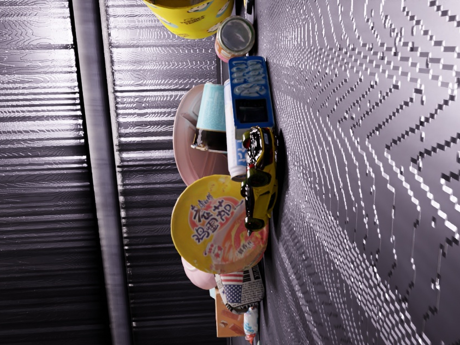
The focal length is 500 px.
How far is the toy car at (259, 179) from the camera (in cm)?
59.2
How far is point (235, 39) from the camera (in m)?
0.776
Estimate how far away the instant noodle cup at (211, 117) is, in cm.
91.8
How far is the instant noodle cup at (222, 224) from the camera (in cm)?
73.8
